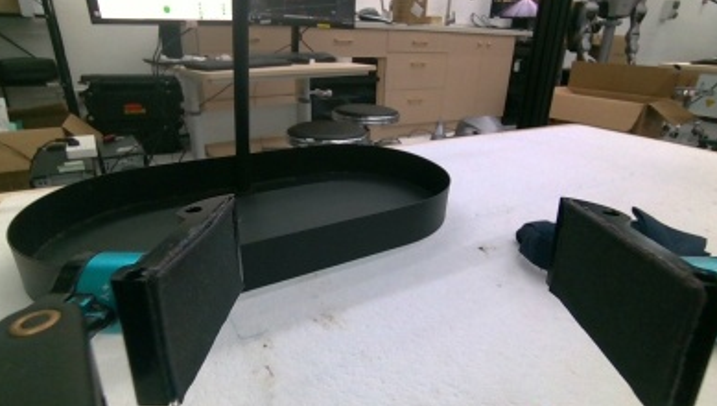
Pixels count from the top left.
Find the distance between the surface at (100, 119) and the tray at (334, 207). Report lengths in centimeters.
It comes to 271.8 cm.
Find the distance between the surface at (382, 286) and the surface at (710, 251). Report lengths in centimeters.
It comes to 24.3 cm.
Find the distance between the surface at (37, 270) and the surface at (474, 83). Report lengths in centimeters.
It comes to 357.4 cm.
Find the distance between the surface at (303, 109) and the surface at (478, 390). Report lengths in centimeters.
It comes to 203.4 cm.
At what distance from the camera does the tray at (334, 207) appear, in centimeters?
The depth is 33.5 cm.
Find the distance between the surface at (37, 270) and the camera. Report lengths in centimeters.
Somewhere near 19.4 cm.
